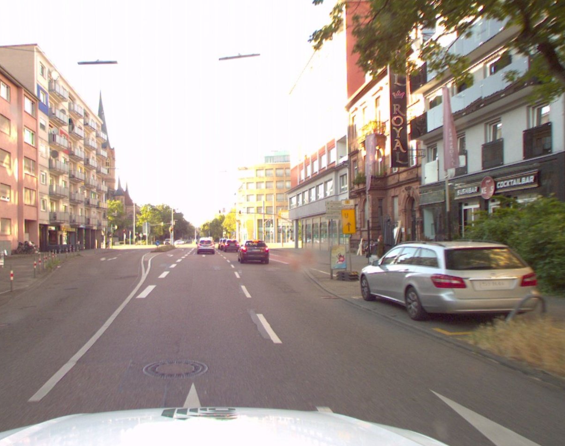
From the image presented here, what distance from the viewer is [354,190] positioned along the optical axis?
36579mm

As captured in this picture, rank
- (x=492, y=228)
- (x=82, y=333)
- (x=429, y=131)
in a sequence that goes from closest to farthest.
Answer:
(x=82, y=333), (x=492, y=228), (x=429, y=131)

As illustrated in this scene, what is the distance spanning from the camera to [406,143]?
28878 mm

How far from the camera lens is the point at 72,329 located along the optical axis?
24.7ft

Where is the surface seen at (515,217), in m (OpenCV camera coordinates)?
(7.14, -0.13, 16.21)

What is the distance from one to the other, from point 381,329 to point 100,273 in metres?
15.7

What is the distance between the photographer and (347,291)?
1417cm

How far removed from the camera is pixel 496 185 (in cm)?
2248

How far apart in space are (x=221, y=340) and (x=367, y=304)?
5211 millimetres

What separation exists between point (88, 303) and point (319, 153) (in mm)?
43725

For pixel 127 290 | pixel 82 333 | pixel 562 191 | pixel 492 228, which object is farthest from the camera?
pixel 562 191

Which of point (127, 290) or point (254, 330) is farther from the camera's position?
point (127, 290)

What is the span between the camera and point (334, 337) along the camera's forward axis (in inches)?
288

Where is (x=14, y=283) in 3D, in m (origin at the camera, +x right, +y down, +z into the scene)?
(-10.53, 2.33, 15.98)

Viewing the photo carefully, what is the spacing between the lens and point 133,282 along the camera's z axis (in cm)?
1546

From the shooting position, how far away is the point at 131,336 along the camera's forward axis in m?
6.76

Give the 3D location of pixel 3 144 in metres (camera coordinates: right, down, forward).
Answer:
(-23.44, -6.60, 34.35)

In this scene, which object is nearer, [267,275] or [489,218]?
[489,218]

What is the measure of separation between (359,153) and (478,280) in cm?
3262

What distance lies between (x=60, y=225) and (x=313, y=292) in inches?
1721

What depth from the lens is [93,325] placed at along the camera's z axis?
785cm

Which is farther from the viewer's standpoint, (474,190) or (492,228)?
(474,190)

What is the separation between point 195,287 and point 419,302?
6.99 metres
